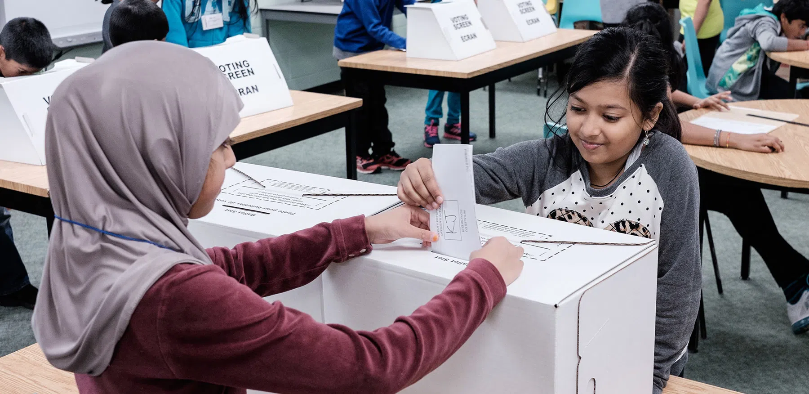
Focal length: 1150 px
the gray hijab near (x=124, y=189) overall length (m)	0.40
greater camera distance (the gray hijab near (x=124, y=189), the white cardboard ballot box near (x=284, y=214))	white cardboard ballot box
